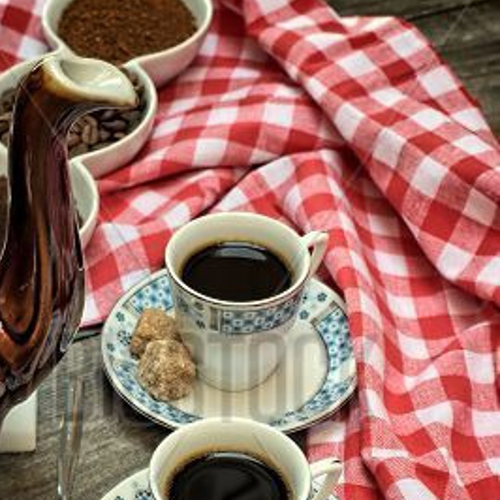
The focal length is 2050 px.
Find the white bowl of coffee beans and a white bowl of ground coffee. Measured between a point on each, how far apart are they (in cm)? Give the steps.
White bowl of coffee beans: pixel (89, 130), depth ≈ 99.9 cm
White bowl of ground coffee: pixel (132, 19), depth ≈ 106.4 cm
Offset in the image plane ≈ 6.9 cm
Depth offset = 106.4 − 99.9 = 6.5 cm
Total distance = √(offset in the image plane² + depth offset²) = √(6.9² + 6.5²) = 9.5 cm
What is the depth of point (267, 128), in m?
1.002
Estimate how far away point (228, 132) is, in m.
1.005
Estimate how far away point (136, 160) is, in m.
1.014
